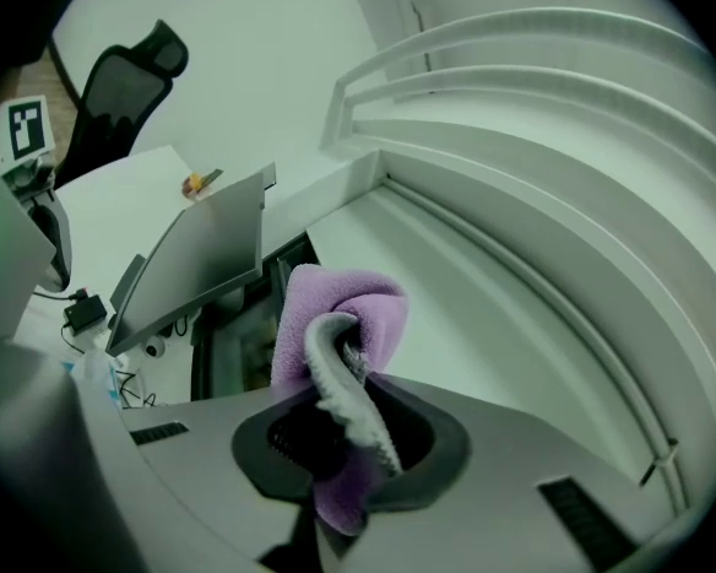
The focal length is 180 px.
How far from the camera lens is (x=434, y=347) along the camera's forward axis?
1.626 ft

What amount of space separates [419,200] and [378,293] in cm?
88.9

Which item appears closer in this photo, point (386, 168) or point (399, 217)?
point (399, 217)

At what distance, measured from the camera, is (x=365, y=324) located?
111 mm

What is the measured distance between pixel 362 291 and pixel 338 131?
1986mm

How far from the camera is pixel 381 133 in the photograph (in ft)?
3.64

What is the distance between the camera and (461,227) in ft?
2.19

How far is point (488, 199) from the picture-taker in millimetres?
518

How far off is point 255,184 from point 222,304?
0.34 m

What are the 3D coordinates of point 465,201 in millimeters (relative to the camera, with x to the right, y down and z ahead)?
(420, -328, 626)

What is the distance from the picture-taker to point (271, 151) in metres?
1.35

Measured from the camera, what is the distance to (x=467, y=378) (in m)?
0.42

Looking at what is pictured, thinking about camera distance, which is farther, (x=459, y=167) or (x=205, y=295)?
(x=459, y=167)

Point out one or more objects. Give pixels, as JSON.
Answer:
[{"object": "bunched purple cloth", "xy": [335, 313]}]

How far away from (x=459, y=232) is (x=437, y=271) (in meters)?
0.22

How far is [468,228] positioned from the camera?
637mm

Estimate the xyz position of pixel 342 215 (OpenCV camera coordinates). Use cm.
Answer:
(-8.9, -41.4, 103.4)

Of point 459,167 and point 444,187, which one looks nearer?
point 459,167
